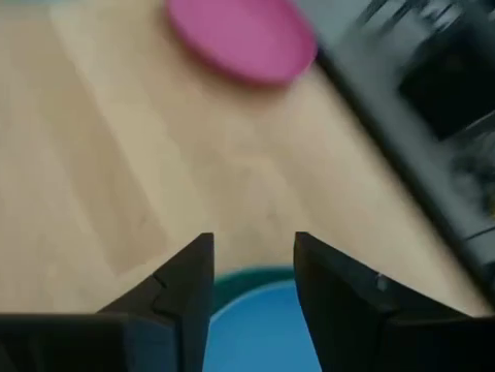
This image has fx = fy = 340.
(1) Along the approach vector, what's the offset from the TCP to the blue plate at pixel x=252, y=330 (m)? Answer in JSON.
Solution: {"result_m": 0.105}
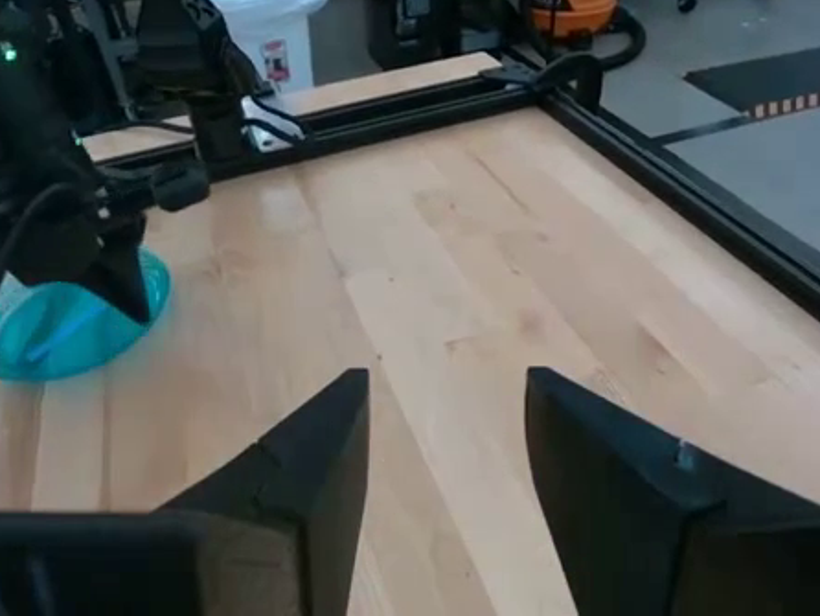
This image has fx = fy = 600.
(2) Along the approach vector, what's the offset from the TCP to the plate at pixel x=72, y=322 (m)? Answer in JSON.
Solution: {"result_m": 0.315}
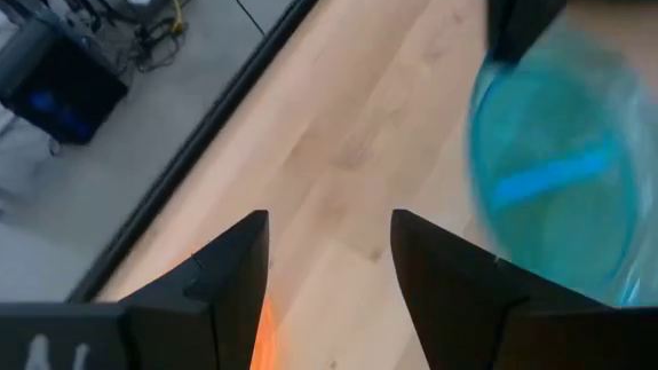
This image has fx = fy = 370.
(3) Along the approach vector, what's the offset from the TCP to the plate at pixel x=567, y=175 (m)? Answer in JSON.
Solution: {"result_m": 0.078}
